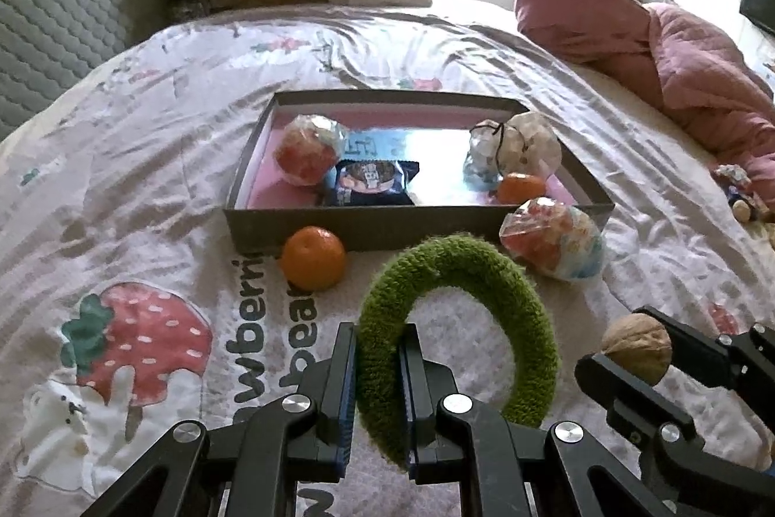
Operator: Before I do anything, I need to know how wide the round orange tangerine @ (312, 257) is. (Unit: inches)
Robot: around 1.6 inches
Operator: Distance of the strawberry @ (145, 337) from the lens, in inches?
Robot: around 6.9 inches
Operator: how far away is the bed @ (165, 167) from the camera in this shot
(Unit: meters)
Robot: around 0.304 meters
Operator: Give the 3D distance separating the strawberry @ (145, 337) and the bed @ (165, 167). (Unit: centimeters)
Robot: around 19.7 centimeters
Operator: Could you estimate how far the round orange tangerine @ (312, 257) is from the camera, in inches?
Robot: around 8.3 inches
